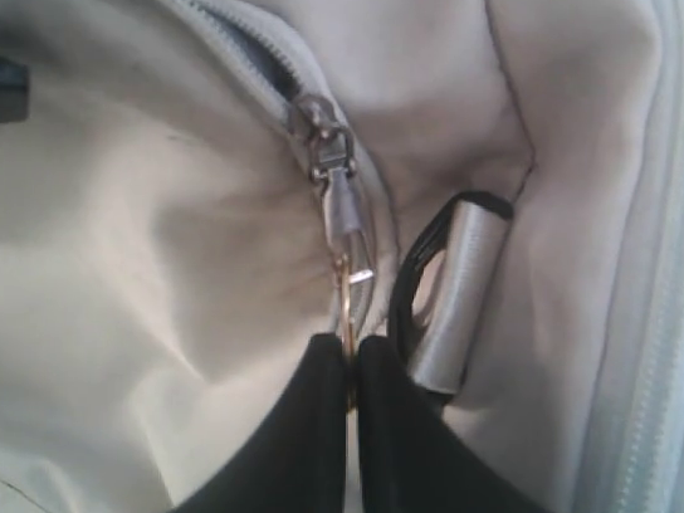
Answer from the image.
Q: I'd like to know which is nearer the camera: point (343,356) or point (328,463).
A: Of point (343,356) and point (328,463), the camera is closer to point (328,463).
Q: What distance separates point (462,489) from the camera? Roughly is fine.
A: The camera is separated from point (462,489) by 7 cm.
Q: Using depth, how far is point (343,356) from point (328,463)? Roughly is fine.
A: As the crow flies, point (343,356) to point (328,463) is 3 cm.
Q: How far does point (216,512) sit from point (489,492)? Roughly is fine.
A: Point (489,492) and point (216,512) sit about 3 cm from each other.
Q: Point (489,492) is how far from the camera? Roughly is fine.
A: Point (489,492) has a depth from the camera of 7 cm.
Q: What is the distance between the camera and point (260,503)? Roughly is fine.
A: Looking through the camera, point (260,503) is about 7 cm away.
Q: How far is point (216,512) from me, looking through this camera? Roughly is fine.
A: The z-distance from the camera to point (216,512) is 7 cm.
